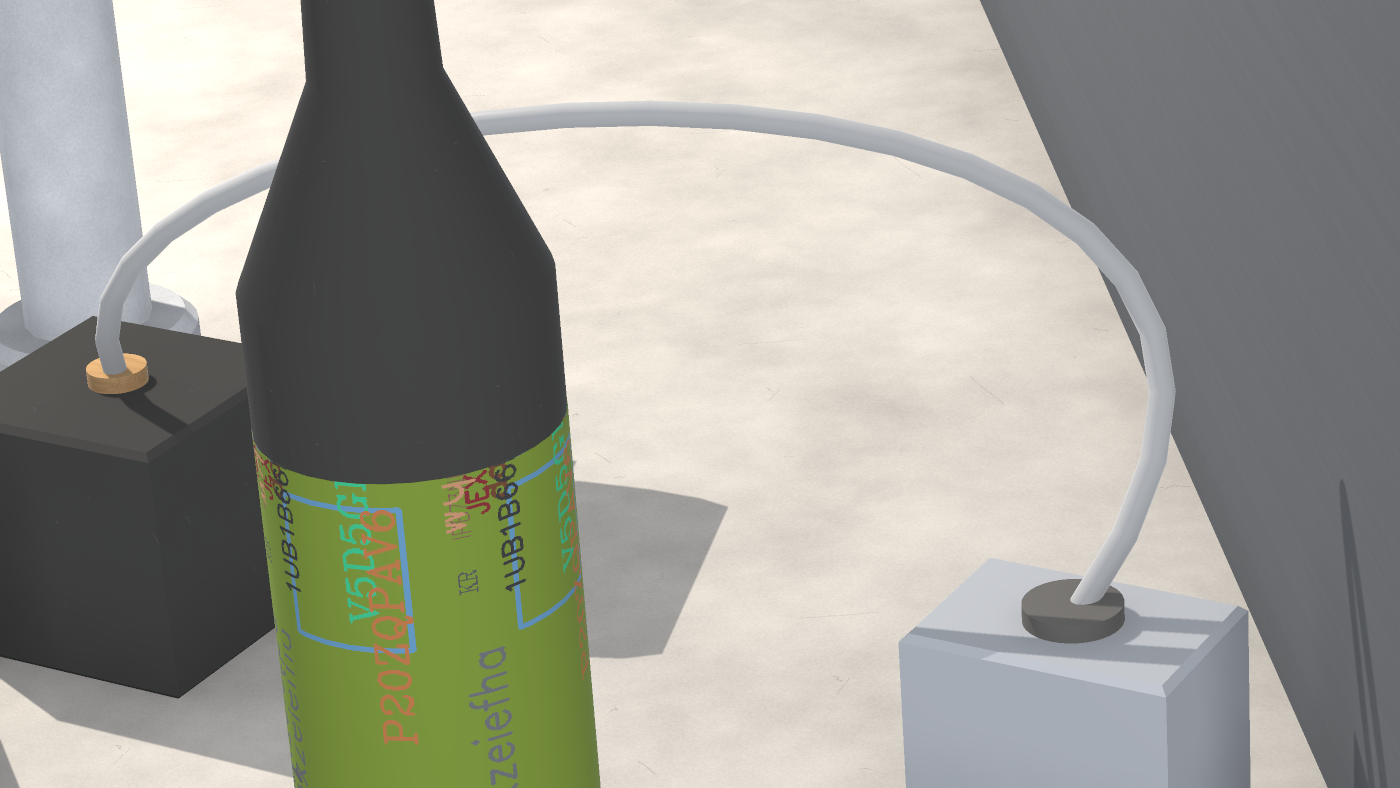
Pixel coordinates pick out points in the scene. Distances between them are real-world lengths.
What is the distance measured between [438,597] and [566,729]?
5.6 centimetres

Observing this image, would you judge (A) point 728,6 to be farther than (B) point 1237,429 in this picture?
Yes

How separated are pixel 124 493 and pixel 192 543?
27 mm

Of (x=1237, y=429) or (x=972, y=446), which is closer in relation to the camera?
(x=1237, y=429)

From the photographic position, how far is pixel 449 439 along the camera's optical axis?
978 millimetres

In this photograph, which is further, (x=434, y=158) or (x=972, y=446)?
(x=972, y=446)

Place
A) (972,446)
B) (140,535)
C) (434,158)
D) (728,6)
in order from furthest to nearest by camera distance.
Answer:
(728,6) > (972,446) > (140,535) > (434,158)

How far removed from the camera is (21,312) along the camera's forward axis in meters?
1.392

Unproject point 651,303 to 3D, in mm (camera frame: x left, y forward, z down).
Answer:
(17, 1454, -31)

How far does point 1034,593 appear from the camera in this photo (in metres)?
1.089

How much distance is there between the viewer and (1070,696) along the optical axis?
106.3cm

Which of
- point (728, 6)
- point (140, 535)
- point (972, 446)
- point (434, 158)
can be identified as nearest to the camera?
point (434, 158)

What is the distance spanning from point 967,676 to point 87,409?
28.5 cm

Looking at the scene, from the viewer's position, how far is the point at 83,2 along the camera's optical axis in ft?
4.346

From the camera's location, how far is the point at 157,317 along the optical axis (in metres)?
1.381

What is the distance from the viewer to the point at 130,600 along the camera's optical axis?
1.203 metres

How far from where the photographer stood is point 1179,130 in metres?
1.262

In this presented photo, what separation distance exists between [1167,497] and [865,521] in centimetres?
9.3

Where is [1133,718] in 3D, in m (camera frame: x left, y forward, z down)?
(-0.108, 1.056, 0.081)

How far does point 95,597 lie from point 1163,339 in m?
0.328

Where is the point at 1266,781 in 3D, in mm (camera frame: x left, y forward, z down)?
(-151, 1128, 104)

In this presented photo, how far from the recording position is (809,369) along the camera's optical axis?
1395 mm

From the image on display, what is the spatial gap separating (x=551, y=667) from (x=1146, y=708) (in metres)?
0.152
